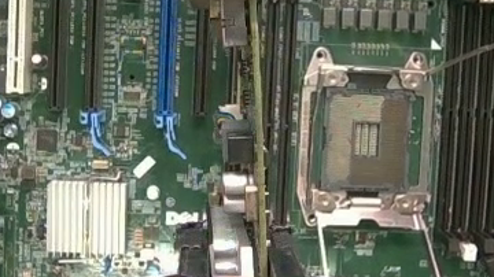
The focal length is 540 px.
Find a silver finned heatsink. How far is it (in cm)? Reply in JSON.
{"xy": [87, 217], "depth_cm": 30.3}
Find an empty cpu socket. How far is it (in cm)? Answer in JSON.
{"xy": [365, 139], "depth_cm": 30.9}
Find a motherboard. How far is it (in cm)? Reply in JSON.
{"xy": [121, 144], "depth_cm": 30.7}
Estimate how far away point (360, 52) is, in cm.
30.8
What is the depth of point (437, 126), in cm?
31.1
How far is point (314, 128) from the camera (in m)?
0.31
